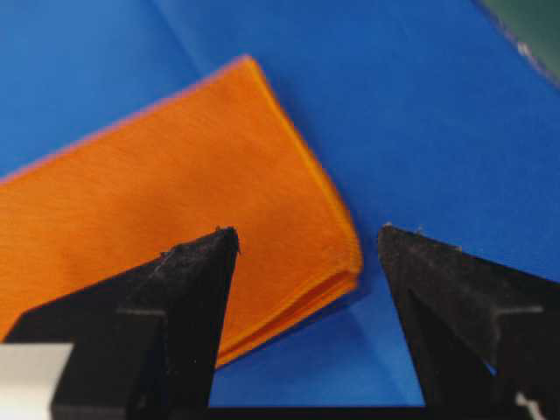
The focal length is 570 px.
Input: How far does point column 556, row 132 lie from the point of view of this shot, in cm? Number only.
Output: 30.1
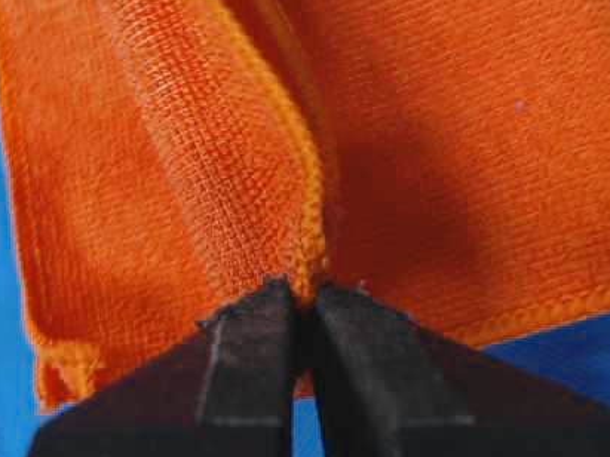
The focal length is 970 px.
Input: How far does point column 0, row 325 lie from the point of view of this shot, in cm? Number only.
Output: 22.1
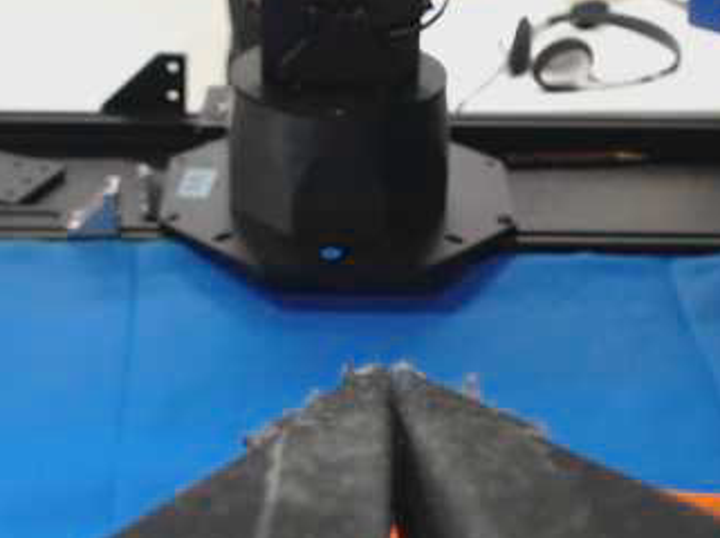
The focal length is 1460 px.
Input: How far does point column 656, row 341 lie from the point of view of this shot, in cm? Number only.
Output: 67.9
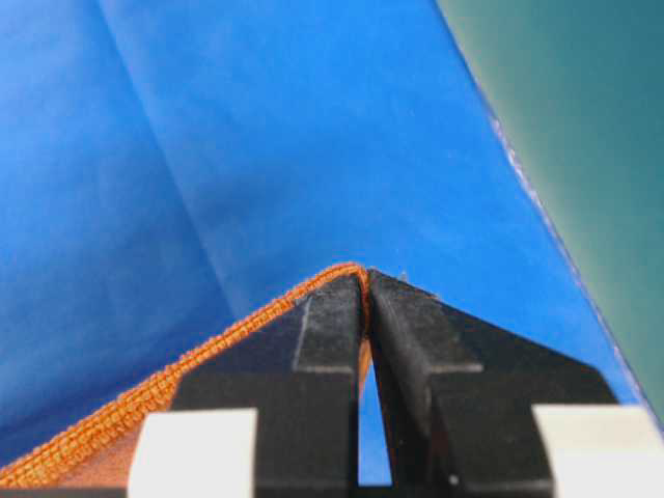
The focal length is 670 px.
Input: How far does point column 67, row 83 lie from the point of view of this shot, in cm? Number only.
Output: 32.3
